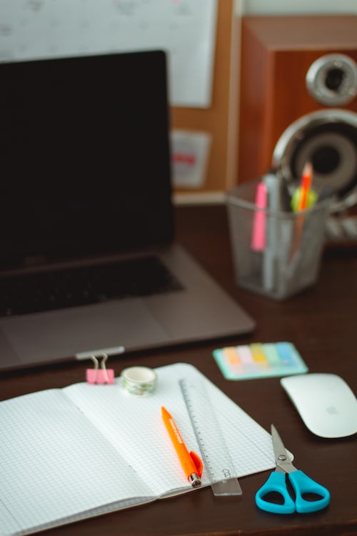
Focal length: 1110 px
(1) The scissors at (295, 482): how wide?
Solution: 5.3 centimeters
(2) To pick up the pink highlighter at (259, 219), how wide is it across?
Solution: 1.4 centimeters
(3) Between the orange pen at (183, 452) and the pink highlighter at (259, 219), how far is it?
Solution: 39.2 centimeters
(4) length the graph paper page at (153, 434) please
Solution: 21.4 centimeters
